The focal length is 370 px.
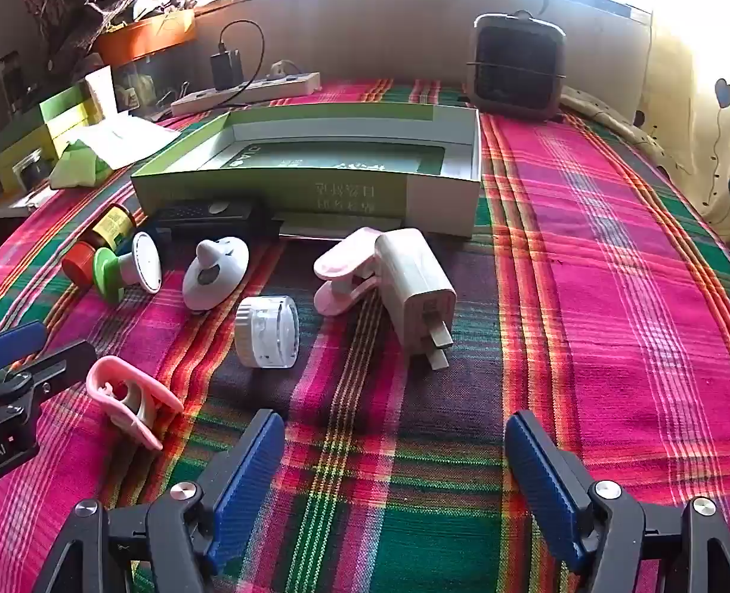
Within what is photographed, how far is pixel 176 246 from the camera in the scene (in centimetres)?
21.2

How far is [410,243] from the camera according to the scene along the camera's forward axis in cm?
14.1

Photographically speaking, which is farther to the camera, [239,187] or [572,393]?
[239,187]

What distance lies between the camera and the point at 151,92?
57.6cm

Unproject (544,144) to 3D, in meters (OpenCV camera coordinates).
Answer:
(0.178, -0.158, 0.317)

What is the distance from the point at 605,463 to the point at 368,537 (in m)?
0.09

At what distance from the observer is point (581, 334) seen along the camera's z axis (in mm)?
142

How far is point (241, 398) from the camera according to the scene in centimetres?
13.1

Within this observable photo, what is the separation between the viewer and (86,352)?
140 mm

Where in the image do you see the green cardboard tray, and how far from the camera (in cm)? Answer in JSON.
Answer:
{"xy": [305, 190], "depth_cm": 20.4}

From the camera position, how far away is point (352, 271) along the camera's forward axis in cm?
14.6

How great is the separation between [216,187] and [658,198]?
35.7cm

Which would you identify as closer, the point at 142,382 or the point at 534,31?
the point at 142,382

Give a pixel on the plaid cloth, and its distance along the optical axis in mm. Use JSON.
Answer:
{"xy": [602, 278], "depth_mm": 168}

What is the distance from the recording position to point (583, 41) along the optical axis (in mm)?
422

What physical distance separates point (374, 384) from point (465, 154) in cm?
22.6

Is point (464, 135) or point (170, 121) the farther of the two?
point (170, 121)

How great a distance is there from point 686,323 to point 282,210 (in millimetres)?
242

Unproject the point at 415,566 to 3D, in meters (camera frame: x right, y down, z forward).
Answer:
(0.013, 0.078, 0.085)
